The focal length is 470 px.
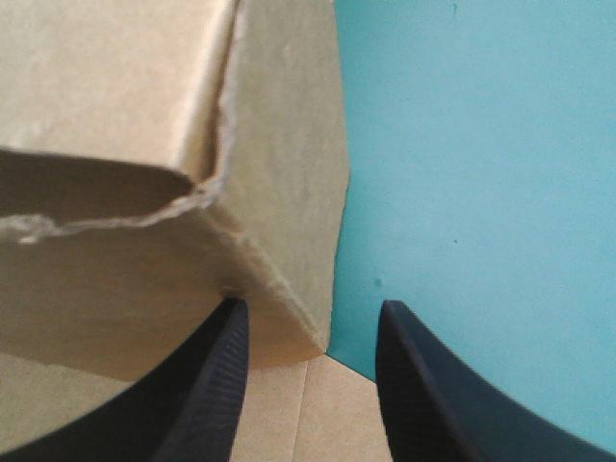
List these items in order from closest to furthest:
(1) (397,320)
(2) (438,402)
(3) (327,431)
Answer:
(2) (438,402)
(1) (397,320)
(3) (327,431)

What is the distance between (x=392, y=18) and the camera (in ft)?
0.946

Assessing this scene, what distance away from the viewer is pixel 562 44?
0.889ft

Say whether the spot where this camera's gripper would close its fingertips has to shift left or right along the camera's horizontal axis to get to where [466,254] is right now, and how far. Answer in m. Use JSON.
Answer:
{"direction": "right", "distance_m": 0.082}

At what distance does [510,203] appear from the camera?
253mm

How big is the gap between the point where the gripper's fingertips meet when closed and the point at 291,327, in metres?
0.038

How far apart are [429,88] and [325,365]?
0.164 metres

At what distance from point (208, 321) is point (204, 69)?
0.055 m

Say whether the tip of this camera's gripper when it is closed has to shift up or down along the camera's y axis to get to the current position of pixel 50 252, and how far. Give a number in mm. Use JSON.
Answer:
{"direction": "up", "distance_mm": 24}

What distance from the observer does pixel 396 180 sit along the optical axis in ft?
0.864

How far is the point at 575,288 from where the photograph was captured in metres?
0.240

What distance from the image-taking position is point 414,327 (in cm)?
10.3

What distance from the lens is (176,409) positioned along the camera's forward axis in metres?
0.072

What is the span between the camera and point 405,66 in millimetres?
279

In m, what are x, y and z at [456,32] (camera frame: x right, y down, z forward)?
(0.088, -0.103, 0.281)

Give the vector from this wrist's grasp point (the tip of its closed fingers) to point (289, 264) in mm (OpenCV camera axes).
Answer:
(-6, -17, 3)

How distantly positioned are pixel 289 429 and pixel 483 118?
19.4 cm

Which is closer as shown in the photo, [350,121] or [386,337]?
[386,337]

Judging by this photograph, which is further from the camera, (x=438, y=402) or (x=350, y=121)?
(x=350, y=121)

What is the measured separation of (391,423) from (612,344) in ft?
0.600

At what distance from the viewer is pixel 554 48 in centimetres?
27.1

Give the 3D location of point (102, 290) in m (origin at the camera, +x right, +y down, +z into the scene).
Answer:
(-0.048, 0.019, 0.112)

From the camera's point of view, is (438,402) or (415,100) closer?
(438,402)

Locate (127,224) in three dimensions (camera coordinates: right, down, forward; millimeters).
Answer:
(-29, 3, 79)

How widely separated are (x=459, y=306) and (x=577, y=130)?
0.116m

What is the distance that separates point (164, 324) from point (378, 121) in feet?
0.576

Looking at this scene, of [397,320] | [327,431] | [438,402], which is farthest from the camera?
[327,431]
